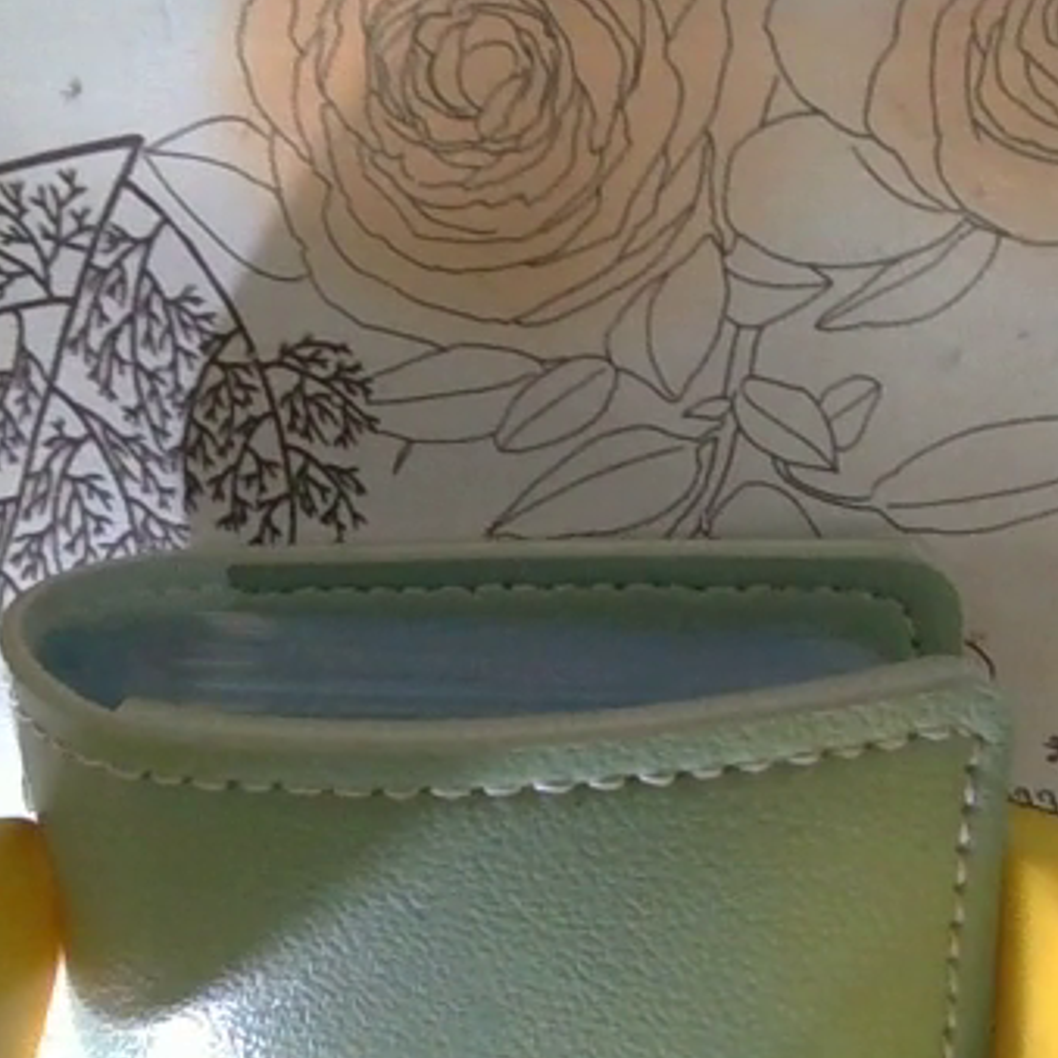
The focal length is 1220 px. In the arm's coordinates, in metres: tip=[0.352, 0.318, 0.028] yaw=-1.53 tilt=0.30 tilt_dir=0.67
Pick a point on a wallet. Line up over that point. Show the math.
Wallet: at (504, 990)
Going straight down, the gripper lands at: (495, 875)
Offset right in the picture: about 0.003 m
Offset up in the picture: about 0.001 m
Picture right, in the arm's axes = (cos(yaw), sin(yaw)) = (cos(-1.53), sin(-1.53)) = (0.041, -0.999)
Picture up, in the arm's axes = (-sin(yaw), cos(yaw)) = (0.999, 0.041)
Move = offset right * picture right + offset up * picture up = 0.003 * (0.041, -0.999) + 0.001 * (0.999, 0.041) = (0.001, -0.003) m
New position = tip + move = (0.352, 0.318) + (0.001, -0.003) = (0.353, 0.315) m
Length of the move = sqrt(0.001^2 + (-0.003)^2) = 0.003 m
Lined up already (within 0.02 m)? 0.003 < 0.02, so yes
